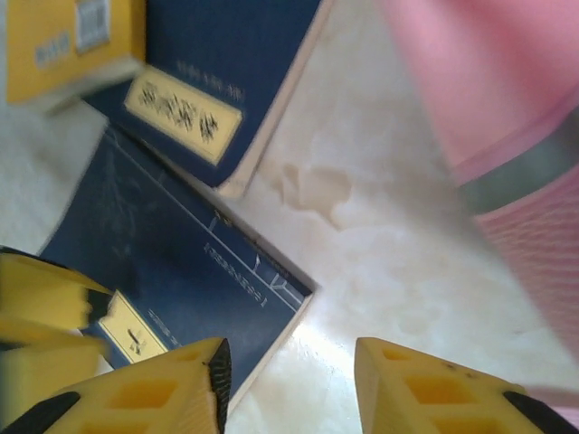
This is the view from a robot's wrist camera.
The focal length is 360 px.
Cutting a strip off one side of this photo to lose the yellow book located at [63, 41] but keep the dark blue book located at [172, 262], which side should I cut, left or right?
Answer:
left
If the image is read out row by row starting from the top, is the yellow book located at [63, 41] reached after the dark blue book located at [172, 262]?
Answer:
no
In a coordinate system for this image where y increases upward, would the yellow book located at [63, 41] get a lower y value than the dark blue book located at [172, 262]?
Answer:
no
